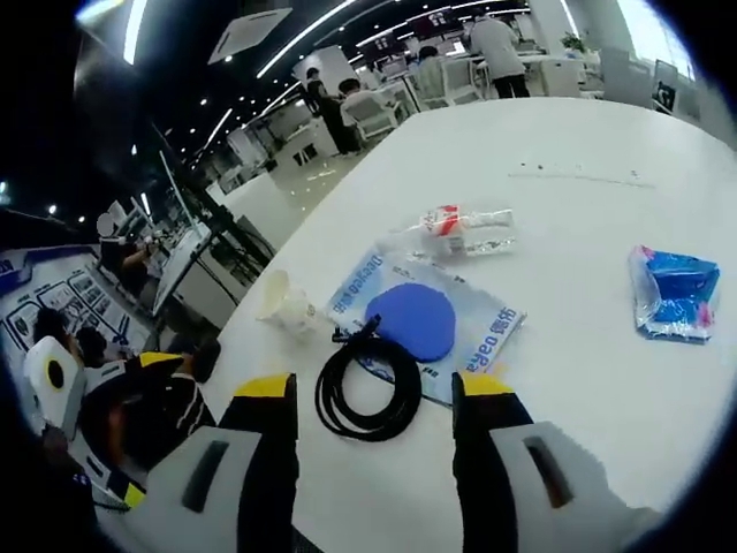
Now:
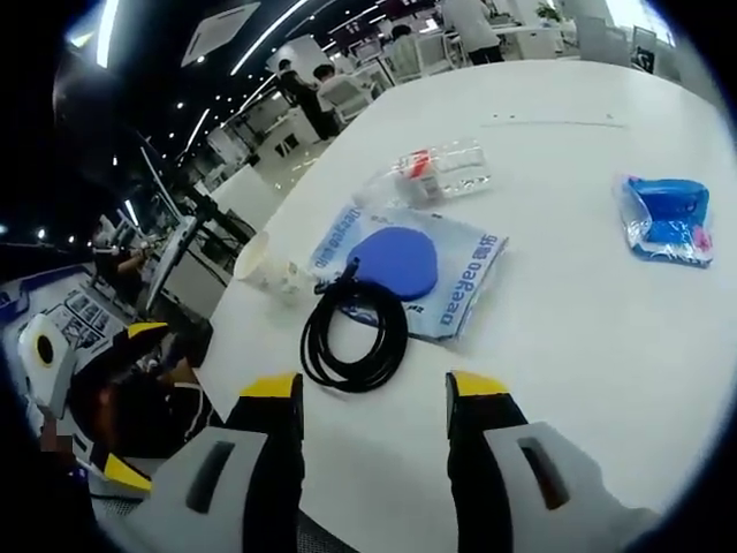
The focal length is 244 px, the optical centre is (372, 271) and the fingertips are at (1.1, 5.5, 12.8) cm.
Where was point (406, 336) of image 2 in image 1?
[420, 396]
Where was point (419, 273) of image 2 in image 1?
[437, 337]
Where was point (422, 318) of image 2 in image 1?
[436, 382]
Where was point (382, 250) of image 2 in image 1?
[403, 307]
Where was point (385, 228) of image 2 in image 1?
[406, 283]
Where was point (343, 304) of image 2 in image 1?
[360, 356]
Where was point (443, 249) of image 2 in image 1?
[463, 316]
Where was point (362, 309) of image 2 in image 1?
[378, 364]
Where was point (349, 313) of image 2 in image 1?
[366, 367]
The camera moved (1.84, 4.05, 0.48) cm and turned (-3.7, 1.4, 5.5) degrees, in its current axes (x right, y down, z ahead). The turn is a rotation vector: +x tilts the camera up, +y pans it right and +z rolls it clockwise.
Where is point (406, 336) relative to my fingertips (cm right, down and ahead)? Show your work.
Match in image 1: (420, 396)
Lens distortion: too large to triangulate
Estimated depth ~ 18.9 cm
Right of the camera ~ 2.8 cm
Down from the camera ~ 5.2 cm
From the fingertips = (right, down, depth) - fingertips = (2.8, 5.2, 18.9) - (1.1, 5.5, 12.8) = (1.7, -0.3, 6.1) cm
Between the fingers? no
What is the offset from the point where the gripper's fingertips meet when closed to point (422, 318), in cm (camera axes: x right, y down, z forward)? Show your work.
Match in image 1: (436, 382)
Lens distortion: too large to triangulate
Estimated depth ~ 19.3 cm
Right of the camera ~ 4.1 cm
Down from the camera ~ 3.8 cm
From the fingertips = (right, down, depth) - fingertips = (4.1, 3.8, 19.3) - (1.1, 5.5, 12.8) = (3.0, -1.7, 6.5) cm
Between the fingers? no
